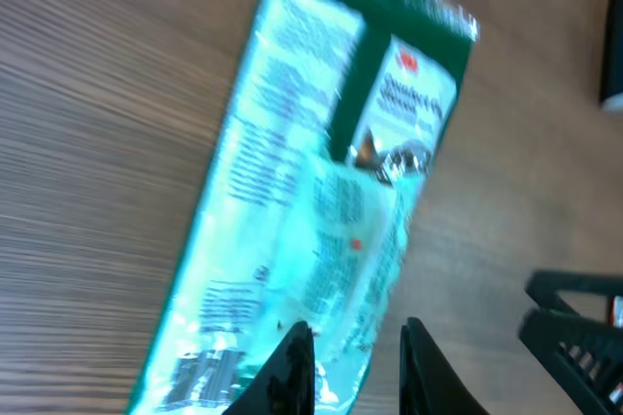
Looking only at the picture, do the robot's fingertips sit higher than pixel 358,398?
yes
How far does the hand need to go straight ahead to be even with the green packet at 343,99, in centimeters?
14.3 centimeters
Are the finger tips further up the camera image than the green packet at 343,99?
no
